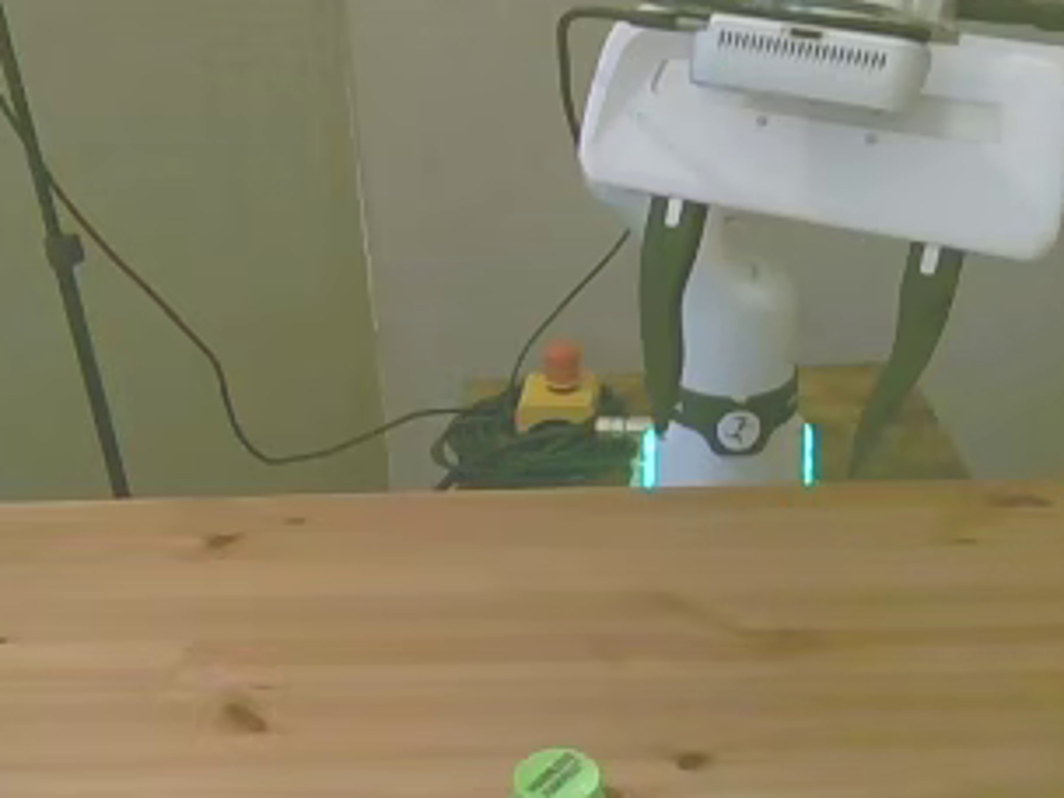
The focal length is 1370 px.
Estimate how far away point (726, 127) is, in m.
0.555
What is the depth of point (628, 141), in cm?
57.2
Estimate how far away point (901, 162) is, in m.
0.532
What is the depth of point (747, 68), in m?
0.550
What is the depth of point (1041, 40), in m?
0.518
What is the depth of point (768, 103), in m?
0.547
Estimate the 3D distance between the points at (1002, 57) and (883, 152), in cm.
5.3
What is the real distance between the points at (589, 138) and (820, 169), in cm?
9.9
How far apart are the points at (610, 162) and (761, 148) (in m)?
0.064
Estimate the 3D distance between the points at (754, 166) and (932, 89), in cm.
7.3
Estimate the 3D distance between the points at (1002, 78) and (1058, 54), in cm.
2.1
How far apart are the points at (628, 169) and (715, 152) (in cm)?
3.8
